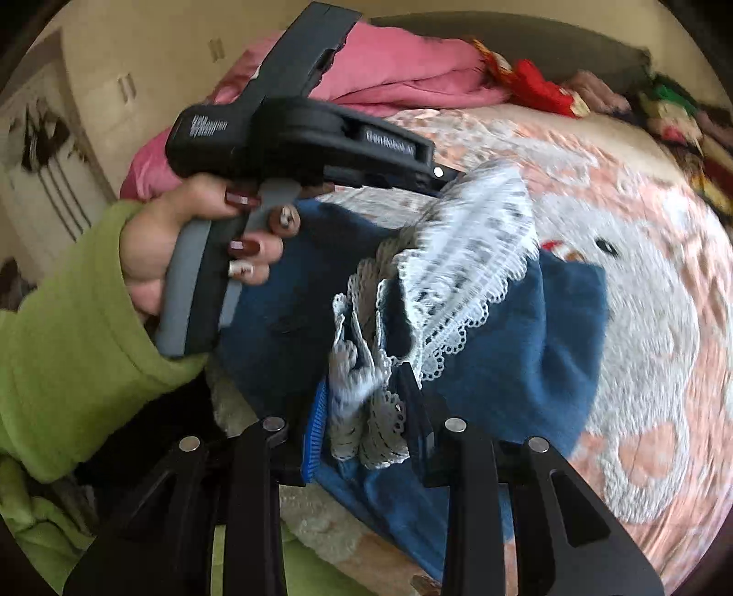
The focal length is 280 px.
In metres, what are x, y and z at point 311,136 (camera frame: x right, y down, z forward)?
(-0.020, -0.062, 0.091)

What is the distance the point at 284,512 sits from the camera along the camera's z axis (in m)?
0.160

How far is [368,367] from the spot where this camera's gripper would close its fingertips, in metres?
0.016

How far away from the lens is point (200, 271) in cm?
13.0

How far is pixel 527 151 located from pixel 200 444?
0.541 meters

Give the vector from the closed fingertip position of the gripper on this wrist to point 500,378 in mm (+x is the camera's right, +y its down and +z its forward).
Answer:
(74, 6, 8)

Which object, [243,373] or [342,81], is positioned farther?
[342,81]

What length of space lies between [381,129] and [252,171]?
2.43 inches

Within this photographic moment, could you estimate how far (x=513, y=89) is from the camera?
697mm

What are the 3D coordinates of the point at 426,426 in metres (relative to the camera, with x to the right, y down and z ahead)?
(0.019, 0.038, 0.077)

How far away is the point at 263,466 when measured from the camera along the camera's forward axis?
5.8cm

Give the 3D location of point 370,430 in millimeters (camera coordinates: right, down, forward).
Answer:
(3, 56, 113)

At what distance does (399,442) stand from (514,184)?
0.535 feet

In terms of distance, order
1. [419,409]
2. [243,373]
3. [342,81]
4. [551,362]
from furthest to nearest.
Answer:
1. [342,81]
2. [243,373]
3. [551,362]
4. [419,409]

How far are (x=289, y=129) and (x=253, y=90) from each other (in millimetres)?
35

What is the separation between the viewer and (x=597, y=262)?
0.652 ft

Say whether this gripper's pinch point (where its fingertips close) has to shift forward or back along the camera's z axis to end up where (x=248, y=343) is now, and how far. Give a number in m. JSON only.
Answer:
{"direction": "forward", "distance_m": 0.062}

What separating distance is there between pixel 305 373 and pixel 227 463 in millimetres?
114

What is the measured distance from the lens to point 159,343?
13.1 cm

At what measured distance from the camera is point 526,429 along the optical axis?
0.395ft

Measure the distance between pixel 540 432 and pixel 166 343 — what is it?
0.214 metres

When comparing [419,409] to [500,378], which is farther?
[500,378]

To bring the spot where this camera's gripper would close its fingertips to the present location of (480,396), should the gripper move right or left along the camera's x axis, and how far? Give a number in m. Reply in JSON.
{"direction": "right", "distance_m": 0.063}

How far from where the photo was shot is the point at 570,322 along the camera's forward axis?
0.477 ft

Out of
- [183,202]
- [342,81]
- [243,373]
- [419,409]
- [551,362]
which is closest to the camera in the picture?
[419,409]

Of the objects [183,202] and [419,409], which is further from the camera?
[183,202]

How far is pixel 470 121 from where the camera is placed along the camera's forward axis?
45.8 centimetres
